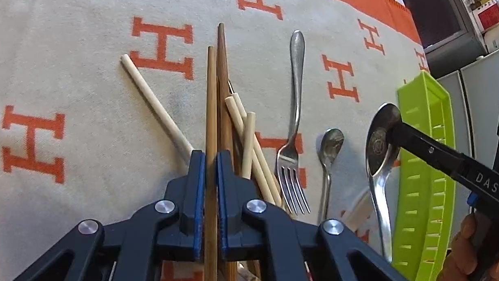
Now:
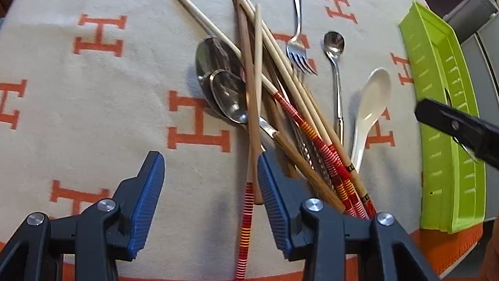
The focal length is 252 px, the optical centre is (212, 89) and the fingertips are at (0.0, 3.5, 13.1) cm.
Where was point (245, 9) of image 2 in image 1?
[231, 115]
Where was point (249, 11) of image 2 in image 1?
[237, 119]
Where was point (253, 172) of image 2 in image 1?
out of view
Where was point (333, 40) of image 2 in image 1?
[332, 143]
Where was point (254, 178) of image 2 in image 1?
out of view
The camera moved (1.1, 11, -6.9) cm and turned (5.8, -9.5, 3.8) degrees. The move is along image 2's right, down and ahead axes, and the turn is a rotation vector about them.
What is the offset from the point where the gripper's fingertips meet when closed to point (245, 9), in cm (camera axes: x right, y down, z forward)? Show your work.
Same point in image 1: (231, 115)
Lens distortion: small
With the camera's turn undone = (231, 115) rotated by (-5.8, 9.5, -3.8) degrees = (277, 139)
Disparity in y = 139 − 9 = 130 px
Pixels from centre = 139 − 89 = 50 px
Depth = (focal length × move down − pixels from centre × move ahead) / disparity = (252 × 11 − 50 × (-6.9)) / 130 = (2772 − (-345)) / 130 = 3117 / 130 = 24.0 cm
Right of the camera ≈ 3.3 cm
Down from the camera ≈ -7.9 cm
Offset = (right, down, depth) − fingertips = (3.3, -7.9, 24.0) − (0.0, 3.5, 13.1) = (3.3, -11.4, 10.9) cm
Between the fingers? no
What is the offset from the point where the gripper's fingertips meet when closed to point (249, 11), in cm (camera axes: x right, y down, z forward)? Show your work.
Same point in image 1: (237, 119)
Lens distortion: small
With the camera's turn undone = (237, 119) rotated by (-5.8, 9.5, -3.8) degrees = (284, 143)
Disparity in y = 143 − 11 = 132 px
Pixels from centre = 143 − 89 = 54 px
Depth = (focal length × move down − pixels from centre × move ahead) / disparity = (252 × 11 − 54 × (-6.9)) / 132 = (2772 − (-372.6)) / 132 = 3144.6 / 132 = 23.8 cm
Right of the camera ≈ 3.7 cm
Down from the camera ≈ -7.7 cm
Offset = (right, down, depth) − fingertips = (3.7, -7.7, 23.8) − (0.0, 3.5, 13.1) = (3.7, -11.2, 10.7) cm
Between the fingers? no
